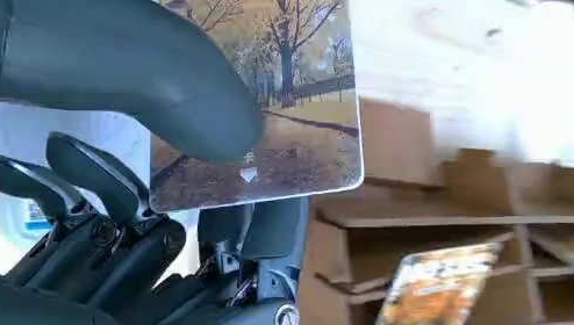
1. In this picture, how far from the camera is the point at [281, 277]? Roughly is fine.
The point at [281, 277] sits about 13 cm away.
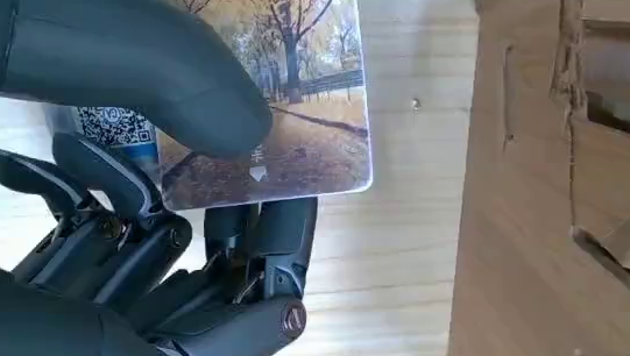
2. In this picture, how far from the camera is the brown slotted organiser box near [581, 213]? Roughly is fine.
The brown slotted organiser box near [581, 213] sits about 11 cm away.
